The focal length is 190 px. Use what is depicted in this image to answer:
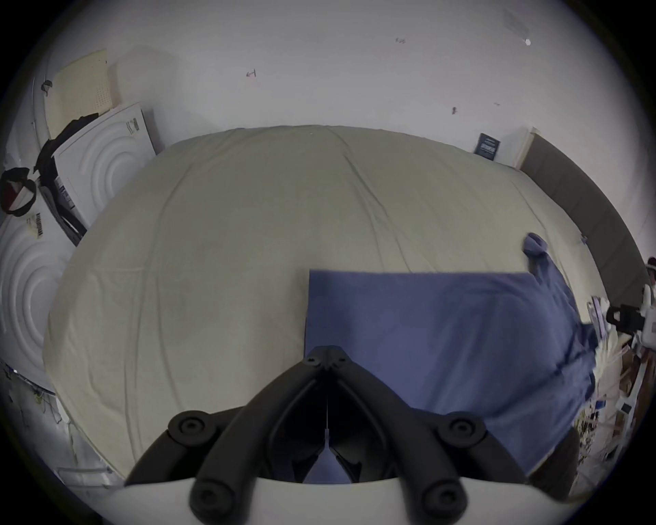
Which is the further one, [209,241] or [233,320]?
[209,241]

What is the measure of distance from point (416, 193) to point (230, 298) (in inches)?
15.23

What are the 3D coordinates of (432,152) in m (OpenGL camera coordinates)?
(0.377, 0.402, -0.566)

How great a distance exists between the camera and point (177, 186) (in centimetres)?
41.0

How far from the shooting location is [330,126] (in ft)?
2.38

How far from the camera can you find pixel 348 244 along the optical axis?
273mm

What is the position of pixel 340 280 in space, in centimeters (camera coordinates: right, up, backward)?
(1.4, -2.1, -23.5)

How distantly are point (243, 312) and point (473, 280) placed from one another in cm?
31.5

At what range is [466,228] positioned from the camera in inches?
11.99

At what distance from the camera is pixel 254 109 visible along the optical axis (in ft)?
2.23

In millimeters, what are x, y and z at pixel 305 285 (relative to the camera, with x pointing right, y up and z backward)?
(-28, -27, -233)

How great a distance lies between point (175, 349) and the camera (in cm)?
17.3

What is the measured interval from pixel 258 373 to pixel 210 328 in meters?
0.08

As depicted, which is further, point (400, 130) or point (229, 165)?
point (400, 130)

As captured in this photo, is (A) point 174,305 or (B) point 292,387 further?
(A) point 174,305

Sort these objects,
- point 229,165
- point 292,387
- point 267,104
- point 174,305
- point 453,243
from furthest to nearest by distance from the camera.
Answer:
1. point 267,104
2. point 229,165
3. point 453,243
4. point 174,305
5. point 292,387

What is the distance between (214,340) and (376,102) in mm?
999

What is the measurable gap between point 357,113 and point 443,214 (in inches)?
27.62

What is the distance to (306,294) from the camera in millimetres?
226

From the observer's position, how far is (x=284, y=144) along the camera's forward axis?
54.7 centimetres

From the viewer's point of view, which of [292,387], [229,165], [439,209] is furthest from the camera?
[229,165]

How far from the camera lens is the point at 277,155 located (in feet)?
1.59

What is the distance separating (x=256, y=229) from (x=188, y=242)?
0.13 meters
